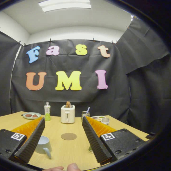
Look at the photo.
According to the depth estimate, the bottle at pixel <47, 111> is 608 millimetres from the camera.
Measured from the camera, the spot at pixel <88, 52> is 1128 millimetres away.
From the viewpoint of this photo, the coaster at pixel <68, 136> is 364 millimetres away.
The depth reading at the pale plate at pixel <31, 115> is 583 millimetres.
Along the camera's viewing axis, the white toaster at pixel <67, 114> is 600 millimetres out.
